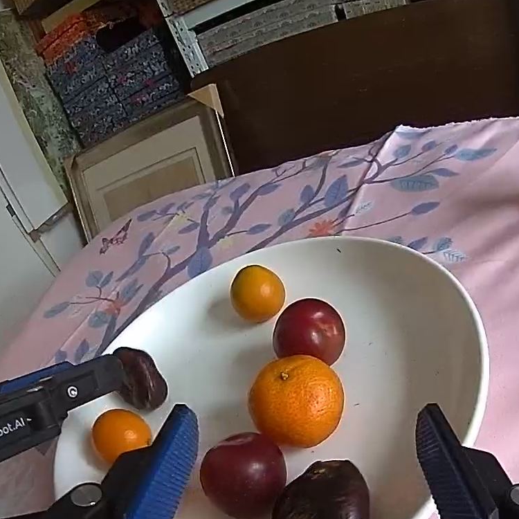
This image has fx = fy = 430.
**Question:** How far away from the viewer does the small orange fruit at (296, 398) sit? I need it in cm. Reply in plain English.
**Answer:** Approximately 19 cm.

**Question:** need width of the small orange fruit at (296, 398)
I need it in cm. Reply in plain English.
**Answer:** That'd be about 4 cm.

**Question:** Depth of the white plate from the viewer? I need it in cm. Reply in plain English.
**Answer:** Somewhere near 23 cm.

**Question:** What is the distance between the white plate at (415, 349) and the small orange fruit at (296, 398), measured point to point? I need it in cm. Reply in plain English.
**Answer:** ~8 cm

